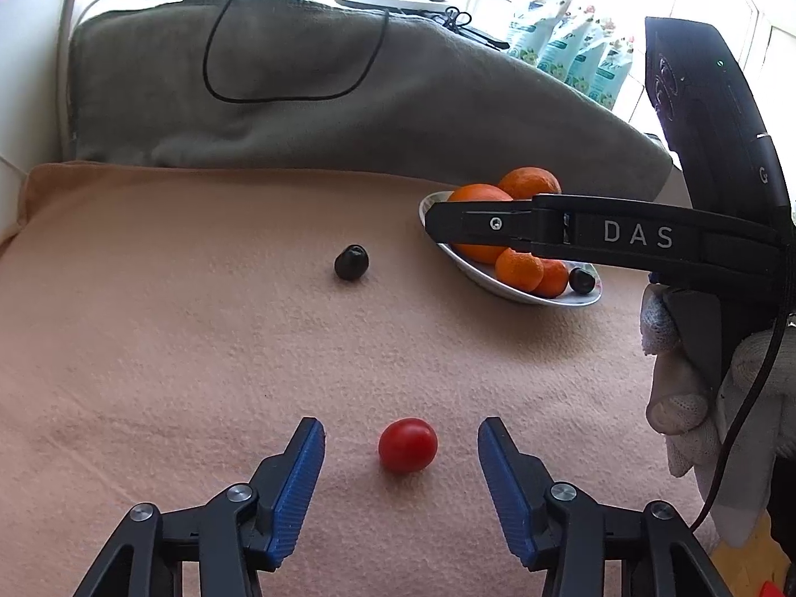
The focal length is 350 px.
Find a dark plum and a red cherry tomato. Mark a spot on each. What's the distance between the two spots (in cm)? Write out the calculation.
Dark plum: pixel (350, 261), depth ≈ 22.8 cm
Red cherry tomato: pixel (408, 445), depth ≈ 13.9 cm
Gap across the image ≈ 10.1 cm
Depth gap = 22.8 - 13.9 = 8.9 cm
Straight-line distance = √(gap across the image² + depth gap²) = √(10.1² + 8.9²) = 13.5 cm
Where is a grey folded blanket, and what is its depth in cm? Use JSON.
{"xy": [317, 109], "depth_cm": 27.4}
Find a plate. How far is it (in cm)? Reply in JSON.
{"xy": [488, 280], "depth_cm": 23.1}
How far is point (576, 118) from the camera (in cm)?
33.4
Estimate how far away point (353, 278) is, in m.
0.23
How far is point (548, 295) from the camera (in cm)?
26.6
